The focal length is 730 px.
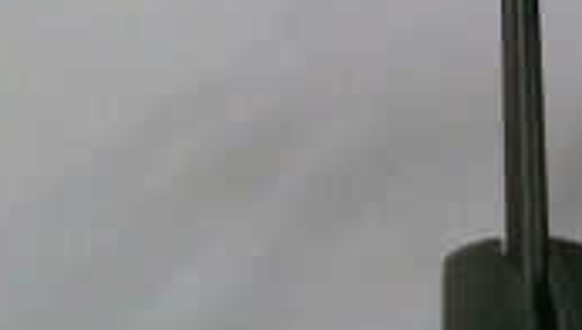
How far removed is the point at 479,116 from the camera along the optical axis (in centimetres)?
33.5

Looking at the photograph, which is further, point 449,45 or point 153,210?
point 449,45

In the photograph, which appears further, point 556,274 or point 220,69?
point 220,69

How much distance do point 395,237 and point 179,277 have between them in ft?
0.244

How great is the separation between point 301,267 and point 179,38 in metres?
0.182

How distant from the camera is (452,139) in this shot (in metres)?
0.318

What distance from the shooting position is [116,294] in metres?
0.238

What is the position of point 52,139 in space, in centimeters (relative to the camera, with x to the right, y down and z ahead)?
(-8.9, -0.8, 31.2)

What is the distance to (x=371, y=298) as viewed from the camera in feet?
0.770

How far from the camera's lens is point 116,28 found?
40.0 centimetres

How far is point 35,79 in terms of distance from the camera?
1.158 feet

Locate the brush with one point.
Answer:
(519, 106)

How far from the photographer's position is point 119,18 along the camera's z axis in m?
0.410

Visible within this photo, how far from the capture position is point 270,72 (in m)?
0.364

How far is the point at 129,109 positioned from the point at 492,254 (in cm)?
24.6

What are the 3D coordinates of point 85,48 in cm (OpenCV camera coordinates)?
(-9.2, -5.2, 38.0)

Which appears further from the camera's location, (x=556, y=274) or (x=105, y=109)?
(x=105, y=109)

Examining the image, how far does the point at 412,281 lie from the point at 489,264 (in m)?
0.141
